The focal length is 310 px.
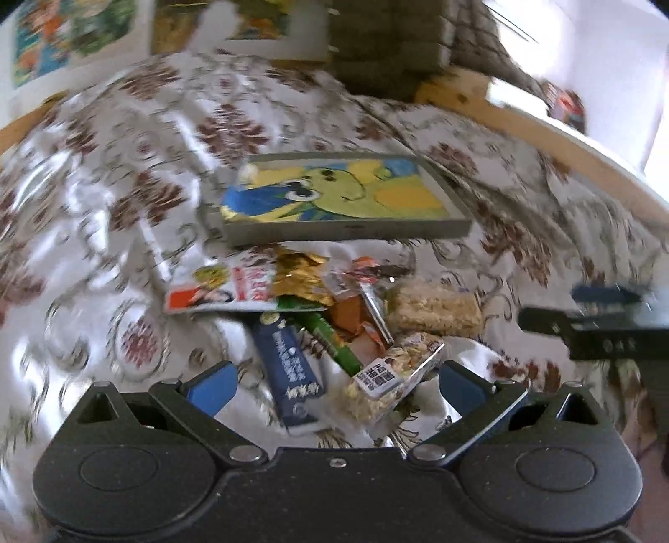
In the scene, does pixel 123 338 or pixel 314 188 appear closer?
pixel 123 338

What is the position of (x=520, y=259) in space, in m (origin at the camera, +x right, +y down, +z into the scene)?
(0.264, -0.041, 0.397)

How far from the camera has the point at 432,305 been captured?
12.54 inches

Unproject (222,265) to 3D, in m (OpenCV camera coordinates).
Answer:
(-0.128, -0.025, 0.330)

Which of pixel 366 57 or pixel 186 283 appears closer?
pixel 186 283

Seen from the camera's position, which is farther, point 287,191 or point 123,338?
point 287,191

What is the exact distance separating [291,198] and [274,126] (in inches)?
10.30

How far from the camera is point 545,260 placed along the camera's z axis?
16.06 inches

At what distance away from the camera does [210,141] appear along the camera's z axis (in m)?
0.54

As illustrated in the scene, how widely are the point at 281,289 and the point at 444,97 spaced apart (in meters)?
0.72

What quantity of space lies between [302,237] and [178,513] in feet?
1.19

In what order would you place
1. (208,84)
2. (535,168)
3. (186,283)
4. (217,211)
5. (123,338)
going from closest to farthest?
(123,338) → (186,283) → (217,211) → (535,168) → (208,84)

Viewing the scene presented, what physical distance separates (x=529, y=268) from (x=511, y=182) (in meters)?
0.18

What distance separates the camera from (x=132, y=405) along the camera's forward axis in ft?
0.24

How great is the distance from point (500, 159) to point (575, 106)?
98.95 inches

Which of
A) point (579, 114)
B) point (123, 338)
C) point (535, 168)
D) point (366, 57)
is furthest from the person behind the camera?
point (579, 114)

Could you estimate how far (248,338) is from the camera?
0.869 feet

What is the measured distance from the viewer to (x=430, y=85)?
70.6 centimetres

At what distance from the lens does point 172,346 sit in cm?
24.9

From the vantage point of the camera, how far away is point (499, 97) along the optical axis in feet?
2.04

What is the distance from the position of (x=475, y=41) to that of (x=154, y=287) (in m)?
1.05

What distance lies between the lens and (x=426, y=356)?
254 millimetres

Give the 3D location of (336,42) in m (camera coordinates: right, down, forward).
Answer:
(-0.005, -0.775, 0.762)
